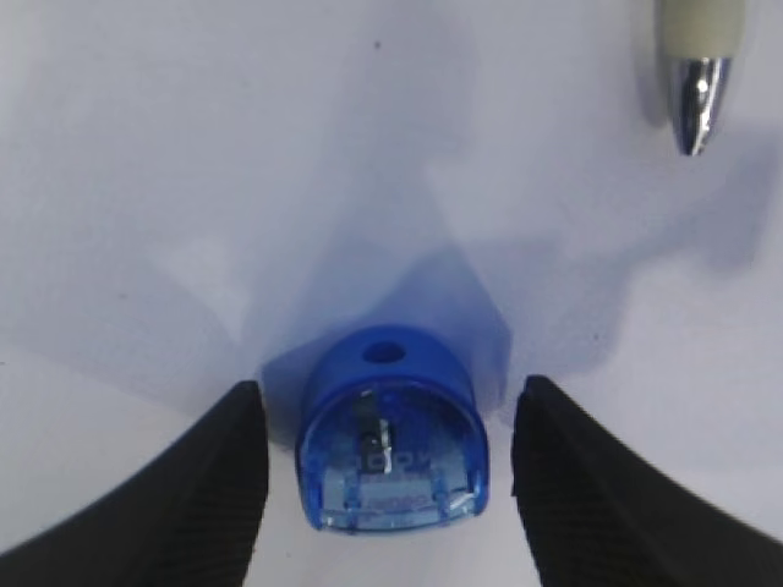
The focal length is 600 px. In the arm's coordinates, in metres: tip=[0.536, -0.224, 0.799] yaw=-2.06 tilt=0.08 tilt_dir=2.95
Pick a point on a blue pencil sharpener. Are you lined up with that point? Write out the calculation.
Blue pencil sharpener: at (392, 434)
Spot straight below the gripper: (387, 395)
Gap right in the image ~ 0.000 m
Gap up in the image ~ 0.004 m
Image right, in the arm's axes = (cos(yaw), sin(yaw)) = (cos(-2.06), sin(-2.06)) = (-0.470, -0.883)
Image up, in the arm's axes = (-sin(yaw), cos(yaw)) = (0.883, -0.470)
Move = gap right * image right + gap up * image up = 0.000 * (-0.470, -0.883) + 0.004 * (0.883, -0.470) = (0.004, -0.002) m
Target = tip + move = (0.536, -0.224) + (0.004, -0.002) = (0.540, -0.226) m
Length of the move = sqrt(0.004**2 + (-0.002)**2) = 0.004 m
Lined up (within 0.02 m)? 0.004 < 0.02, so yes
